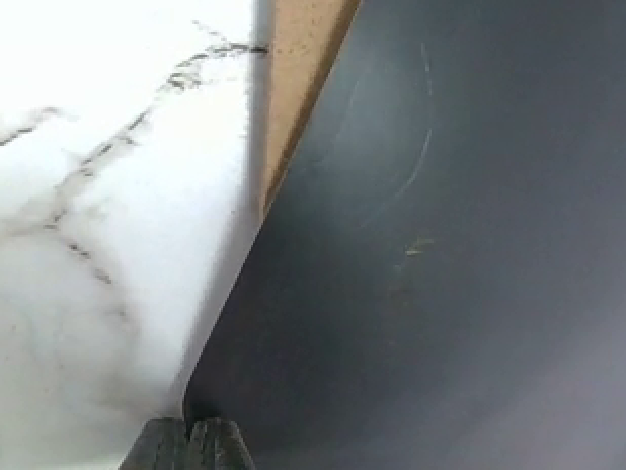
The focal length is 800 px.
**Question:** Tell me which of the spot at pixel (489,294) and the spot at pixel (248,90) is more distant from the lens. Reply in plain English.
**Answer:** That would be the spot at pixel (489,294).

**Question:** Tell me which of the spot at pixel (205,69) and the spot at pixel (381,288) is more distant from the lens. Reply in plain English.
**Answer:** That would be the spot at pixel (381,288).

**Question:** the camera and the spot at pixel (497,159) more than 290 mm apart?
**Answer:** No.

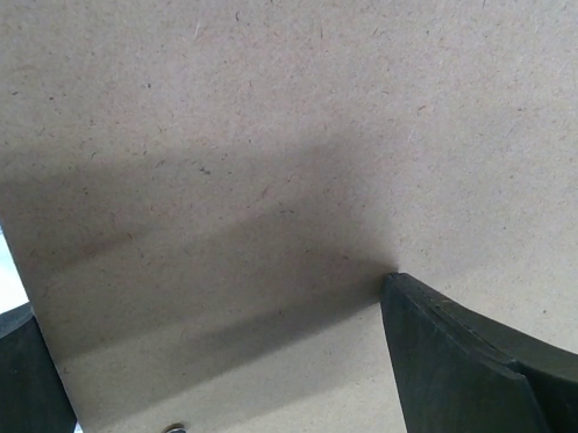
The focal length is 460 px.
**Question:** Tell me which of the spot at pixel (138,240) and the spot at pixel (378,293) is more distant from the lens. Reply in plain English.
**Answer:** That would be the spot at pixel (378,293).

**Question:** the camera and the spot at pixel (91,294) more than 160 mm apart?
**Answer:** No.

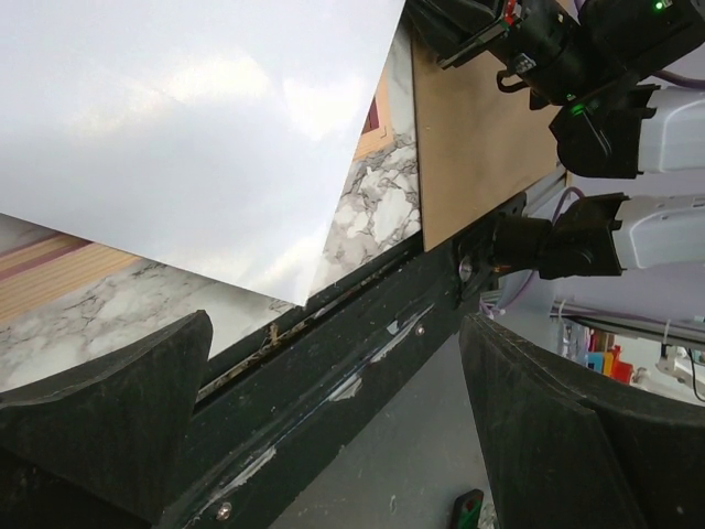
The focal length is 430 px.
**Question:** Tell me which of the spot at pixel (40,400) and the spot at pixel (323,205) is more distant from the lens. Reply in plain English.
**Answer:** That would be the spot at pixel (323,205).

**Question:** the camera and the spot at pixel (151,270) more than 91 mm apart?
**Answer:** Yes.

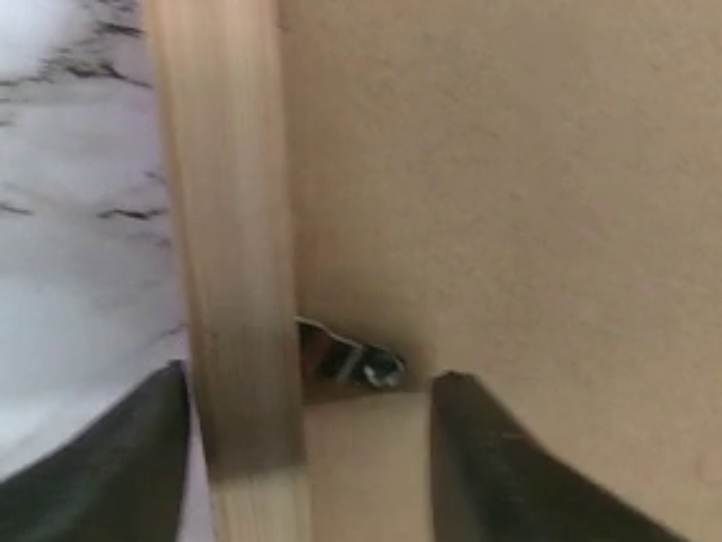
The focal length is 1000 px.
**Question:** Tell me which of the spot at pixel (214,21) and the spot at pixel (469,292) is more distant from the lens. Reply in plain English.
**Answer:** That would be the spot at pixel (469,292).

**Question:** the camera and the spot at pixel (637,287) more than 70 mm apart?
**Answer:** Yes.

